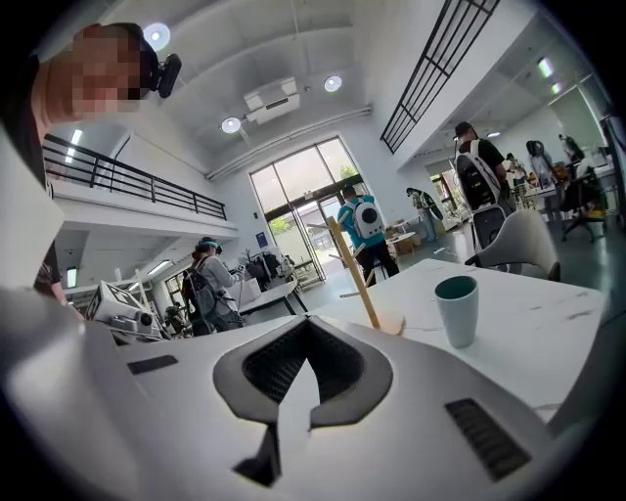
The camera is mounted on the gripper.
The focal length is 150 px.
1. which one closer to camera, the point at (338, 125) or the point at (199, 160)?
The point at (199, 160)
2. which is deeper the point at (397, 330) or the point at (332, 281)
The point at (332, 281)
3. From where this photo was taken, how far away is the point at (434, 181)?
About 3.83 metres
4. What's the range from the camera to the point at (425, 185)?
About 3.94 metres
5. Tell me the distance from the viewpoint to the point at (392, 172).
About 4.12 metres
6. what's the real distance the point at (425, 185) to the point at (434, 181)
About 0.38 metres
